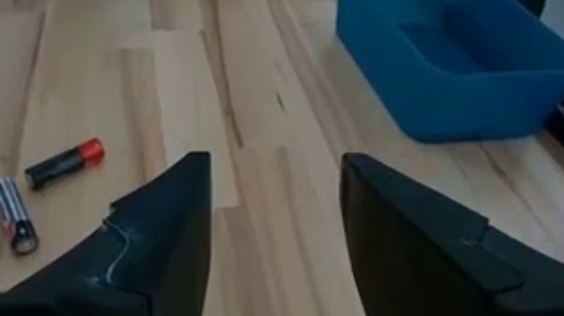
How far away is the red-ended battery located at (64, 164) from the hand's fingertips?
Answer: Distance is 0.257 meters.
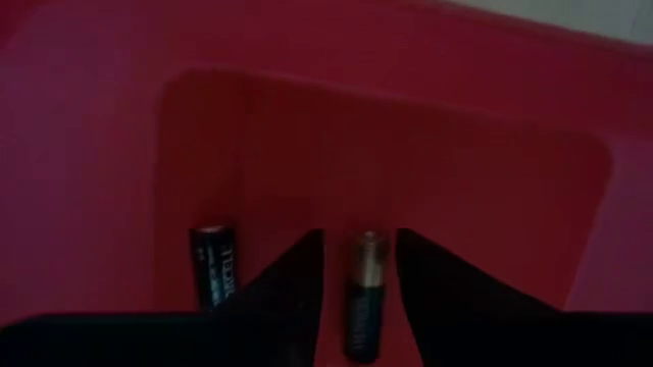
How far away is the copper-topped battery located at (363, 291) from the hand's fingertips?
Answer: Distance is 0.020 meters.
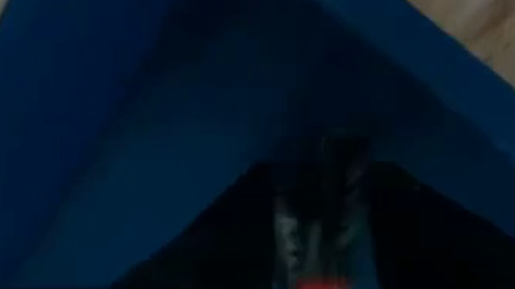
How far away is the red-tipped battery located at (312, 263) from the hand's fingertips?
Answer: Distance is 0.017 meters.
